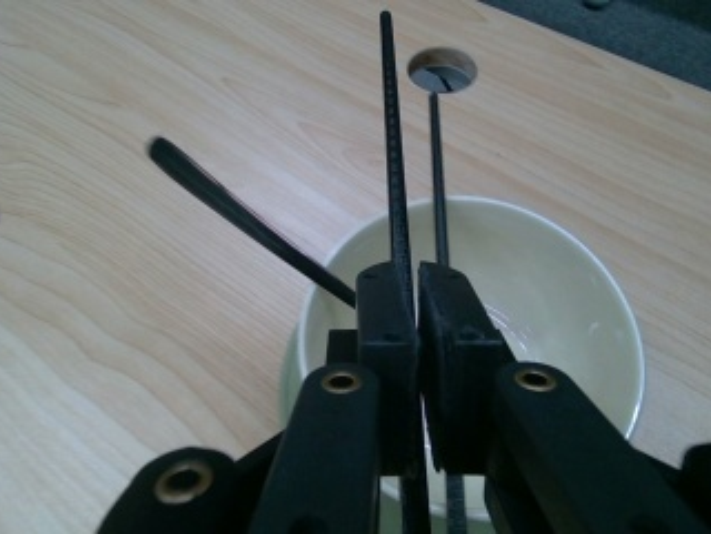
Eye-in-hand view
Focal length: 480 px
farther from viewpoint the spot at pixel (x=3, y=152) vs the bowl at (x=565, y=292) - the spot at pixel (x=3, y=152)
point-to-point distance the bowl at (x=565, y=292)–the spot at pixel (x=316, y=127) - 196 mm
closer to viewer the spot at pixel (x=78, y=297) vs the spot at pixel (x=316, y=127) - the spot at pixel (x=78, y=297)
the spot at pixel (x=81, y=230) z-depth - 289 mm
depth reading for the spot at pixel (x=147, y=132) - 326 mm
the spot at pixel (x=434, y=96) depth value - 330 mm
